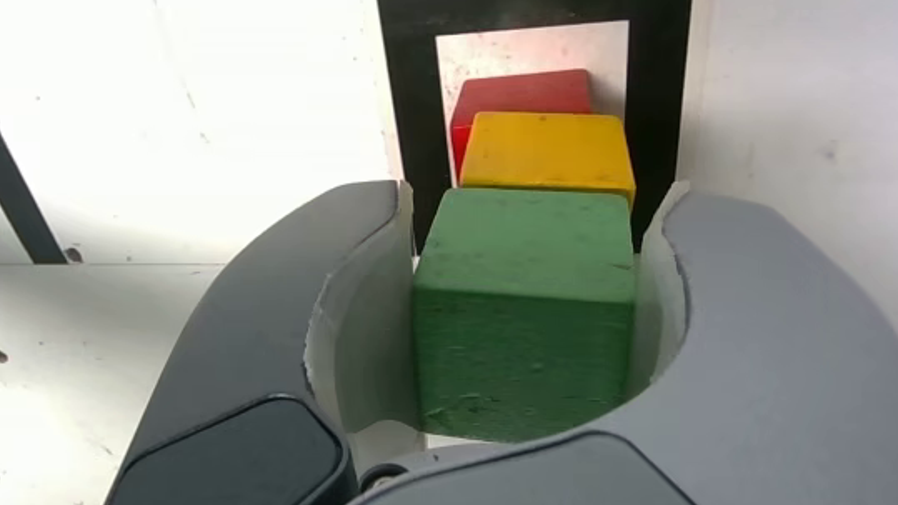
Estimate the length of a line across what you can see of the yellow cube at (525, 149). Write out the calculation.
Physical size ~ 4.0 cm
Opposite edges: (469, 143), (629, 161)
Size in pixels = sqrt((629 - 469)**2 + (161 - 143)**2) = 161 px
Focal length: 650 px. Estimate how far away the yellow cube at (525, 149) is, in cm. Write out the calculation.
Distance = focal length * physical size / size in pixels = 650 * 4.0 / 161 = 16.1 cm
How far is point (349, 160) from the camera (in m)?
0.25
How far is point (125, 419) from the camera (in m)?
0.37
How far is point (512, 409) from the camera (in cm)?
12.2
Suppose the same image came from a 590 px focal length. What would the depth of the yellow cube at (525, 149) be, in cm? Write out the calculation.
Distance = focal length * physical size / size in pixels = 590 * 4.0 / 161 = 14.7 cm
